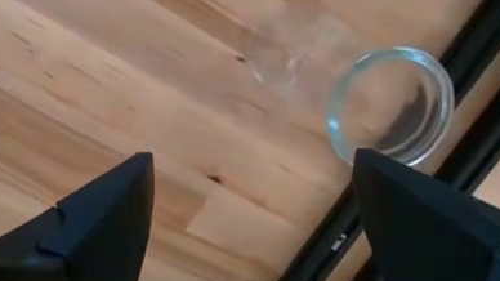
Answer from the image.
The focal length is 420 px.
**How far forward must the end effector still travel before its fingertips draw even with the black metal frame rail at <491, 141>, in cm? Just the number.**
17.4

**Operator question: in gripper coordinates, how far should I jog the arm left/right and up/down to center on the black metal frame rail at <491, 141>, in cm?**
18.8 to the right; 8.0 down

